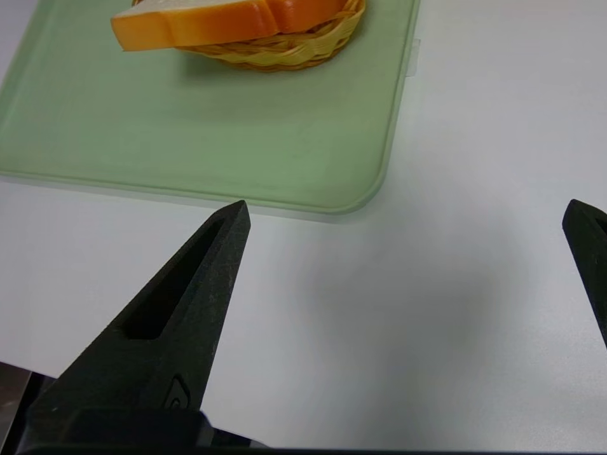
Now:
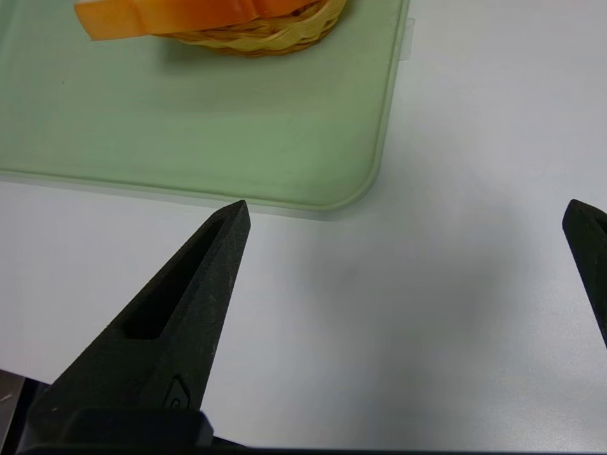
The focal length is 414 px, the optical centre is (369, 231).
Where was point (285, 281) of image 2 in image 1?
[291, 280]
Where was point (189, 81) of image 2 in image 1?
[207, 93]
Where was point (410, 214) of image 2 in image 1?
[413, 218]
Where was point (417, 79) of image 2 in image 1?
[422, 95]
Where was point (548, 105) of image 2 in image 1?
[544, 120]
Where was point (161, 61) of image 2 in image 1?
[182, 75]
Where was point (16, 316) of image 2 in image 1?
[25, 311]
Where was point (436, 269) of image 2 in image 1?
[437, 270]
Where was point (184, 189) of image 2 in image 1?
[197, 192]
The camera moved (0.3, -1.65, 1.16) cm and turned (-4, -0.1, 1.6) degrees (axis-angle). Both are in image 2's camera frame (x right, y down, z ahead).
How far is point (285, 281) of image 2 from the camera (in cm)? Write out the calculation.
Match in image 1: (291, 280)
Lens distortion: small
Corrected for the turn = (291, 280) rotated by (4, 0.1, -1.6) degrees = (293, 253)
Shift in y = 253 − 281 = -28 px
Pixels from centre = 253 − 231 = 22 px
Depth = (focal length × move down − pixels from centre × move ahead) / shift = (414 × (-1.65) − 22 × 1.16) / (-28) = (-683.1 − 25.52) / (-28) = -708.62 / (-28) = 25.3 cm
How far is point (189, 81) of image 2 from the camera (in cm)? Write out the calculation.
Match in image 1: (207, 93)
Lens distortion: small
Corrected for the turn = (207, 93) rotated by (4, 0.1, -1.6) degrees = (199, 65)
Shift in y = 65 − 81 = -16 px
Pixels from centre = 65 − 231 = -166 px
Depth = (focal length × move down − pixels from centre × move ahead) / shift = (414 × (-1.65) − (-166) × 1.16) / (-16) = (-683.1 − (-192.56)) / (-16) = -490.54 / (-16) = 30.7 cm
